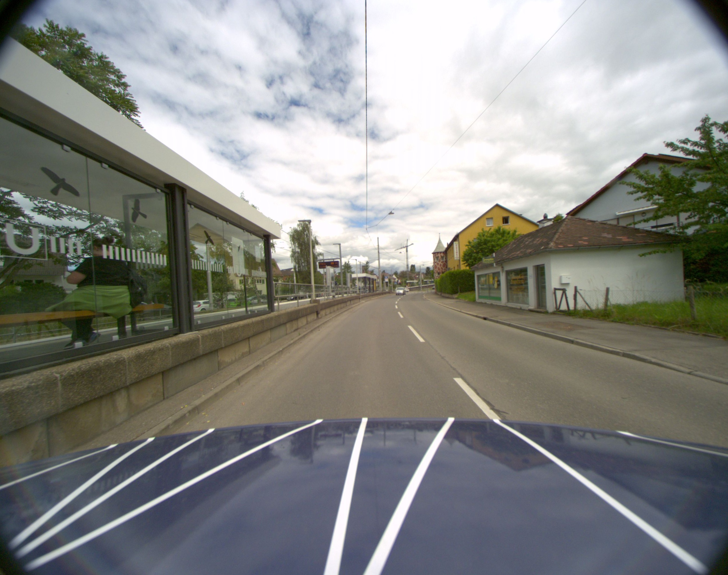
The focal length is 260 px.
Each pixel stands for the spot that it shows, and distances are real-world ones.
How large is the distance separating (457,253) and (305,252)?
84.1ft

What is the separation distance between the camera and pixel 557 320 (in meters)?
9.68

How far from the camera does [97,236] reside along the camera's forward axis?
1815cm

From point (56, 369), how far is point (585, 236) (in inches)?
619

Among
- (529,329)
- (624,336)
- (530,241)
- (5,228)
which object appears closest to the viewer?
(624,336)

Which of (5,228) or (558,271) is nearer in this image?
(558,271)

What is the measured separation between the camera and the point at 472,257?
2633 centimetres

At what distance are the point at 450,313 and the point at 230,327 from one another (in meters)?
12.6

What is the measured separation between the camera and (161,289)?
374cm

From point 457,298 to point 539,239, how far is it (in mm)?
12697

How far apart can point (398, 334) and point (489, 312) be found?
708cm

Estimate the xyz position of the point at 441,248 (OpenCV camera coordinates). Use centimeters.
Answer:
(1509, -842, 5100)

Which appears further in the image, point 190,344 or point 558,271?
point 558,271

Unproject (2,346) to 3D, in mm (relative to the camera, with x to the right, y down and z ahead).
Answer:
(-3356, 522, 2363)

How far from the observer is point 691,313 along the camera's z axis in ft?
19.9

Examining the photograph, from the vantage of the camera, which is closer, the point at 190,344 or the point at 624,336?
the point at 190,344

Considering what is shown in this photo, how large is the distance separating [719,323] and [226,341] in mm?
10757

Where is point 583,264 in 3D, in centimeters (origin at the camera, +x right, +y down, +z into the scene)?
(891, -104, 1045)

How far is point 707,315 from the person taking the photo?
5.86 meters

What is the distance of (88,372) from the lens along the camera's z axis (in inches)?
107

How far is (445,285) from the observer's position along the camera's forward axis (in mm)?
31562

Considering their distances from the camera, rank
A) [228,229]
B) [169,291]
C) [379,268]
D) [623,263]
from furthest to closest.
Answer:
1. [379,268]
2. [623,263]
3. [228,229]
4. [169,291]

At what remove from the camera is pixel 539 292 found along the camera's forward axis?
11761mm
